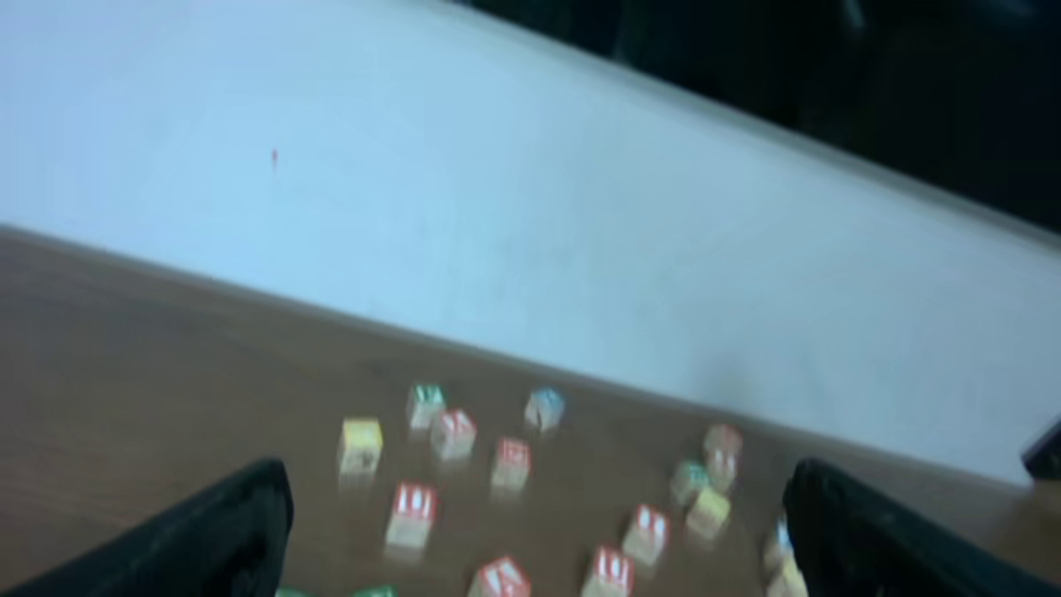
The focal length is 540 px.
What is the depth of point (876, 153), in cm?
65.7
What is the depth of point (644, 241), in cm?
67.4
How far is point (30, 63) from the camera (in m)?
0.545
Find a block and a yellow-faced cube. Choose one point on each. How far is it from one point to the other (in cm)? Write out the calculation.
Block: at (415, 508), depth ≈ 40.4 cm
Yellow-faced cube: at (362, 436), depth ≈ 45.3 cm
Gap across the image ≈ 6.9 cm
Depth gap = 45.3 − 40.4 = 4.9 cm
Distance = √(gap across the image² + depth gap²) = √(6.9² + 4.9²) = 8.5 cm
